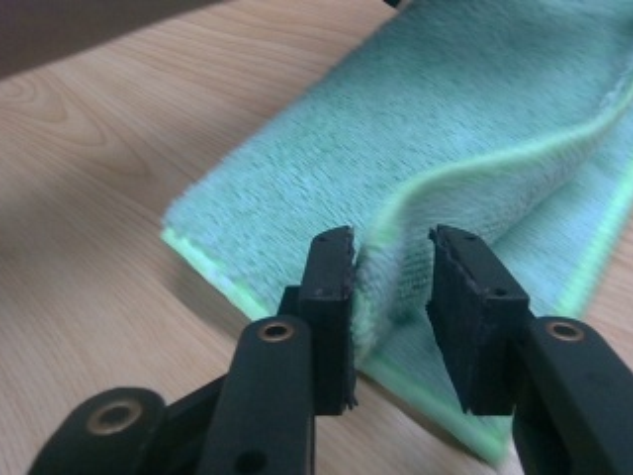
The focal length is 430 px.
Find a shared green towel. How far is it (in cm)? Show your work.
Location: (493, 119)
Edge pixels: (325, 79), (618, 235)
Size in pixels = √((618 - 325)² + (235 - 79)²) = 332 px
True size ≈ 13.2 cm
Distance from the camera = focal length · true size / size in pixels = 430 · 13.2 / 332 = 17.1 cm
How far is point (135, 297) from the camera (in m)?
0.148
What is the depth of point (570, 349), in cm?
6.5
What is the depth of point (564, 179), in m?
0.142
